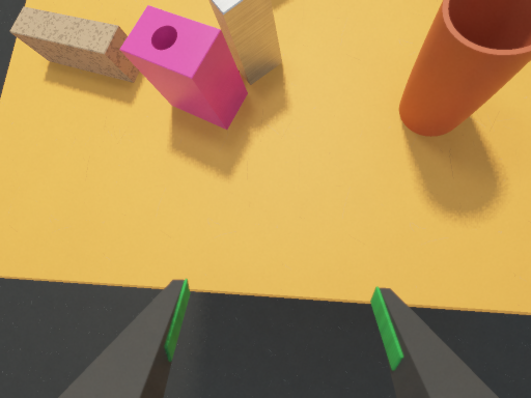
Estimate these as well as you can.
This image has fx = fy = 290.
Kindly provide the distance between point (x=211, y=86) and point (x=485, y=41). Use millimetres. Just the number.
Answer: 189
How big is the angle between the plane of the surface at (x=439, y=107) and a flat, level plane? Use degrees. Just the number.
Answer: 88
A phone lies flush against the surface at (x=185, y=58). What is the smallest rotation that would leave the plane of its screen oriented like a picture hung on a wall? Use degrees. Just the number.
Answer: 90
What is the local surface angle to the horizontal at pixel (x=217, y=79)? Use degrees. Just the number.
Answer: 90
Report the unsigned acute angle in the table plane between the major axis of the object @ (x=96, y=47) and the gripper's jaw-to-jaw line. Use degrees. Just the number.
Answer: 18
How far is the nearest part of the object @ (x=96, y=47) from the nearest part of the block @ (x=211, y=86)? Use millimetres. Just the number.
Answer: 53
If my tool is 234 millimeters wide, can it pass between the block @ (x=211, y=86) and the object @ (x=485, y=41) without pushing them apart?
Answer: No
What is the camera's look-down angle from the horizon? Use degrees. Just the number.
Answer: 74
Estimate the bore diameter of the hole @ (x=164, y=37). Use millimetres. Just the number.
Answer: 20
